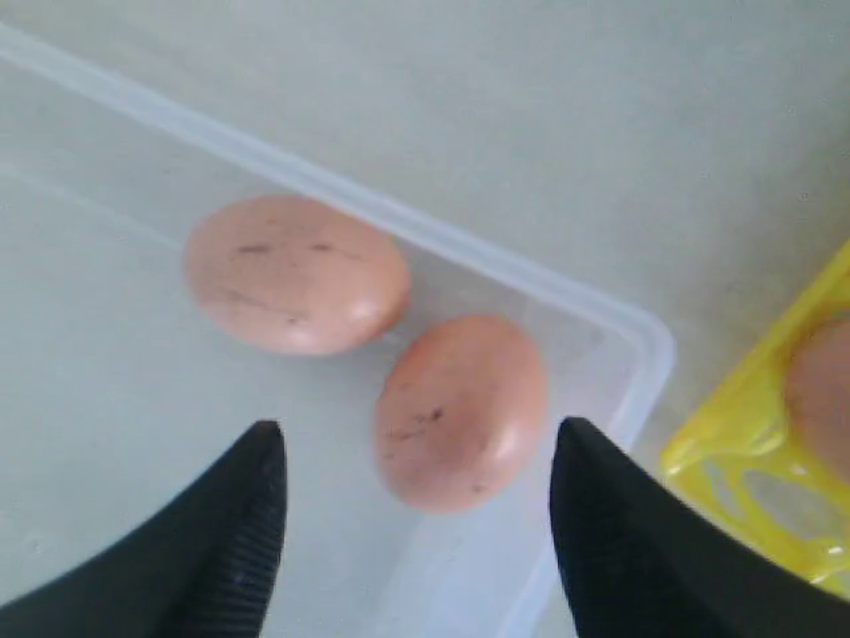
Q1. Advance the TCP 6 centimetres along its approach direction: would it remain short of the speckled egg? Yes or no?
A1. No

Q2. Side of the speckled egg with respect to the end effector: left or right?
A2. Right

